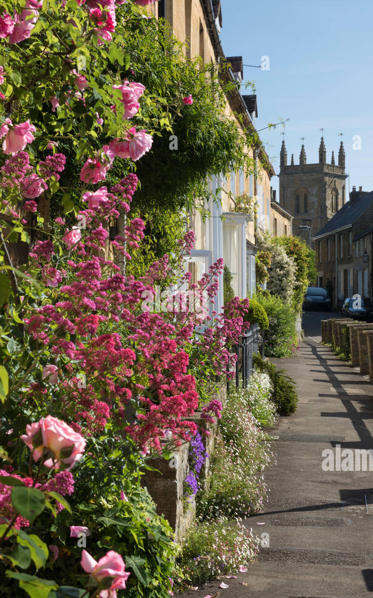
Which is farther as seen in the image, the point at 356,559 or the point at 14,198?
the point at 356,559

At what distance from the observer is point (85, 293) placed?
2876 mm

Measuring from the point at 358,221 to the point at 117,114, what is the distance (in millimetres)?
55031

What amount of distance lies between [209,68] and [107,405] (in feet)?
18.7

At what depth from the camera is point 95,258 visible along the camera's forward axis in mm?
3059

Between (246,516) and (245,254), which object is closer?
(246,516)

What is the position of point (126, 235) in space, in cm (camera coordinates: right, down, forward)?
(-32, -34, 376)

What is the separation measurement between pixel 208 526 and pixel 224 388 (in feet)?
10.4

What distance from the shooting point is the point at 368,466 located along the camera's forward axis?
9179mm

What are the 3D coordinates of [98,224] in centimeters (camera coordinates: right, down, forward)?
(-47, -40, 378)

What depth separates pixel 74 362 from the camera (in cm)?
305

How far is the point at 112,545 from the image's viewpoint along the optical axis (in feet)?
9.92

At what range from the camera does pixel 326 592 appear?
495 centimetres

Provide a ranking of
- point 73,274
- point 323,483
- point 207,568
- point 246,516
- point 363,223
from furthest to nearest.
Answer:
point 363,223 > point 323,483 > point 246,516 > point 207,568 > point 73,274

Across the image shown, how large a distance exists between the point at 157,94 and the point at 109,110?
3134mm

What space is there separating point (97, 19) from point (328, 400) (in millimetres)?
12215

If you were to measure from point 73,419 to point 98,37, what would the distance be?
1.88 metres

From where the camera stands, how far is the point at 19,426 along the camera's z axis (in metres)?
2.81

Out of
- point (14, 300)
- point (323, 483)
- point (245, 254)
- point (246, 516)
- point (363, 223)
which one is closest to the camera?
point (14, 300)

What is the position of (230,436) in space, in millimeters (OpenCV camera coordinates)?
(522, 1646, 8280)

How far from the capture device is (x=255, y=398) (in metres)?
11.2

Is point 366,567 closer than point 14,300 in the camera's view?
No

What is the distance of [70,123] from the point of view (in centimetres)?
428
